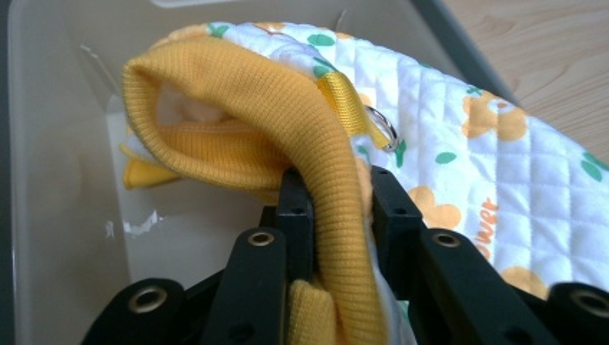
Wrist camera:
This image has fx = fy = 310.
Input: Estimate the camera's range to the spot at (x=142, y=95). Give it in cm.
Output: Approximately 8.2 cm.
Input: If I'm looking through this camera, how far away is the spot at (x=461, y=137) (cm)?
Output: Approximately 10.5 cm.
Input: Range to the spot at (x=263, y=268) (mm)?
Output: Approximately 61 mm.
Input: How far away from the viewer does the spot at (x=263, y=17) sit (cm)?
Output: Approximately 19.9 cm.
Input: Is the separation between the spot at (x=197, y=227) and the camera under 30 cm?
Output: Yes.
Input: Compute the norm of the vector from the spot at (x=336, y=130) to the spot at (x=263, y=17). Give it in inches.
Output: Approximately 6.0 in.
